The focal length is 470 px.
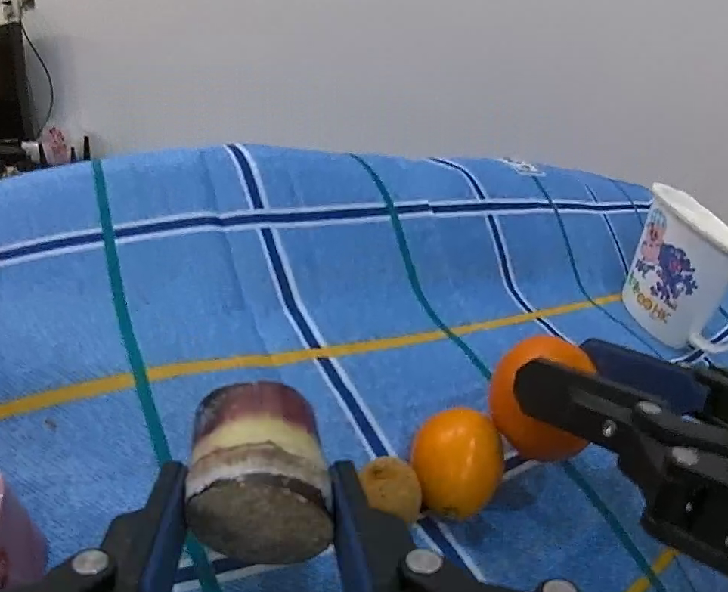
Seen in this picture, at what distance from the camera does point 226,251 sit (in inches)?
8.42

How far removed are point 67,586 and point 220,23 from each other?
1.338 meters

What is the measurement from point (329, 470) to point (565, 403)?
0.244ft

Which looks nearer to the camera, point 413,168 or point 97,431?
point 97,431

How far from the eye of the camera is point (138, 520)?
0.254 ft

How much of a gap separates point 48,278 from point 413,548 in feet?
0.598

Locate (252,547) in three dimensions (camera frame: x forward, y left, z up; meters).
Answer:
(0.096, 0.025, -0.060)

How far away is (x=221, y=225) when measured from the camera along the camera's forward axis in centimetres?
21.9

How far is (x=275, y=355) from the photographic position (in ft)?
0.631

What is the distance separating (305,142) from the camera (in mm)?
1230

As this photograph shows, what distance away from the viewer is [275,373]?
185 millimetres

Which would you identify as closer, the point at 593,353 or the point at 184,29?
the point at 593,353

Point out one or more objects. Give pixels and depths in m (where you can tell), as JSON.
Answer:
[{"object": "white printed mug", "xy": [679, 269]}, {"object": "blue plaid cloth", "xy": [196, 296], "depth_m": 0.196}, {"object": "small brown fruit", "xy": [392, 485], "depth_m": 0.139}]

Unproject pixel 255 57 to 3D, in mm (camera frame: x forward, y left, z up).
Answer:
(1120, 256, 660)

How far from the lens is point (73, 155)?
111.1cm

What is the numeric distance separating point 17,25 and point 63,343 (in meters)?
1.519

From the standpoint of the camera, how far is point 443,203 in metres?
0.284

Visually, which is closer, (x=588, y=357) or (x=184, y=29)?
(x=588, y=357)
